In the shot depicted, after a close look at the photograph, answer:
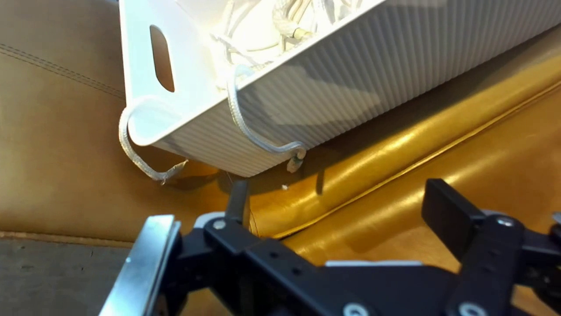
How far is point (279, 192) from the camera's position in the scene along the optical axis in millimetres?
372

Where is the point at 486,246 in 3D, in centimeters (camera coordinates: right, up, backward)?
(6.1, -2.6, -9.5)

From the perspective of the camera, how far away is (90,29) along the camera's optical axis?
388 millimetres

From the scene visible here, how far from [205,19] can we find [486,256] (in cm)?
48.8

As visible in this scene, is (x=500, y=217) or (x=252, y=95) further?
(x=252, y=95)

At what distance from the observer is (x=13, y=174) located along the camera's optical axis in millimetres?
221

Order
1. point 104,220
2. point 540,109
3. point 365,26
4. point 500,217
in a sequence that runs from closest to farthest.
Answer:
point 500,217 < point 365,26 < point 104,220 < point 540,109

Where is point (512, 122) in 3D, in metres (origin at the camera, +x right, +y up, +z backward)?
(0.217, 0.034, -0.300)

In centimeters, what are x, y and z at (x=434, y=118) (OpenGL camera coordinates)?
(15.8, 4.1, -32.9)

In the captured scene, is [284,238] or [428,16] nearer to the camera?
[428,16]

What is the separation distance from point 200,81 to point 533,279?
0.364m

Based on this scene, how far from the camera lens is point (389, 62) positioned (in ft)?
0.844

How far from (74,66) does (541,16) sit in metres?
0.443

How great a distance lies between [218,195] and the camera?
0.359 m

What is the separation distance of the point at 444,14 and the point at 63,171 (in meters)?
0.309

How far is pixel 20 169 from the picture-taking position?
0.228 metres

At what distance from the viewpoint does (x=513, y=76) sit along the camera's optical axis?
0.305m

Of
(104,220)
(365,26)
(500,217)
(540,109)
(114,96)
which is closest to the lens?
(500,217)

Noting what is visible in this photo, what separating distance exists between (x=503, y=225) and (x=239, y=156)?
0.802ft

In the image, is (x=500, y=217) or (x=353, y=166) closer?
(x=500, y=217)

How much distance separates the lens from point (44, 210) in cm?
22.0

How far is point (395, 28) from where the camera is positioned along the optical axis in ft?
0.735

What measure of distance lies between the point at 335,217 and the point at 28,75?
324 mm
